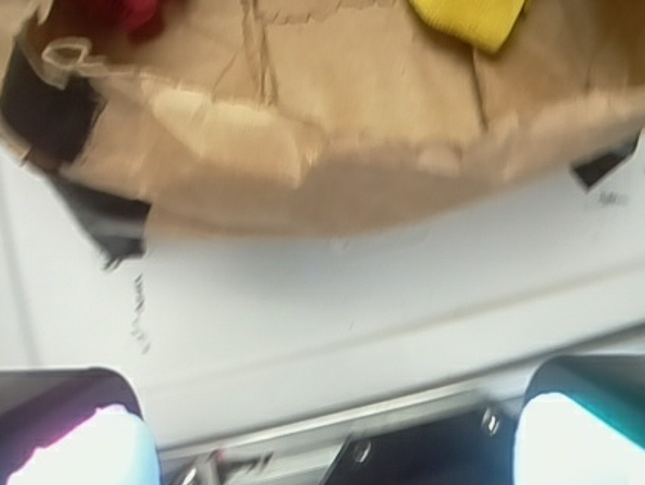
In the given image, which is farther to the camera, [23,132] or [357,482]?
[357,482]

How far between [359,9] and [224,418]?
21.0cm

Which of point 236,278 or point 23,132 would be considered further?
point 236,278

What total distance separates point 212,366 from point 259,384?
0.079 ft

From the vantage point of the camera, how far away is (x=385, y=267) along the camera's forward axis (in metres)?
0.244

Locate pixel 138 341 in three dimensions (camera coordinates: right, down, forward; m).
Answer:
(-0.088, 0.048, 0.242)

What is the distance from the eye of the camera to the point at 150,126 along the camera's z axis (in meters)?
0.124

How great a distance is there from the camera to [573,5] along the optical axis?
0.246 m

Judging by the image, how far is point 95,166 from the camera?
0.447ft

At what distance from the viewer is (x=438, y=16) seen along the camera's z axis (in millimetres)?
229

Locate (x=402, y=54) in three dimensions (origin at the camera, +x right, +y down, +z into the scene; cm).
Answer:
(4.0, -9.4, 24.9)

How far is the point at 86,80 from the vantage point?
0.383ft

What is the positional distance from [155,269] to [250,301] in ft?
0.160

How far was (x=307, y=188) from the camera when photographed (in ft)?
0.416

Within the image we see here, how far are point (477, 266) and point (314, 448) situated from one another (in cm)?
11.6

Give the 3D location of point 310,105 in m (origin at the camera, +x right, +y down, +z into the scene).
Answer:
(-0.006, -0.067, 0.247)

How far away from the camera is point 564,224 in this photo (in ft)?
0.802

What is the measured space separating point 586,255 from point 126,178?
8.35 inches

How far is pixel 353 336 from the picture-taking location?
0.241 metres

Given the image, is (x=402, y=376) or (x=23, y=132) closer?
(x=23, y=132)

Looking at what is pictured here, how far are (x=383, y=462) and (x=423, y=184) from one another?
0.492 ft
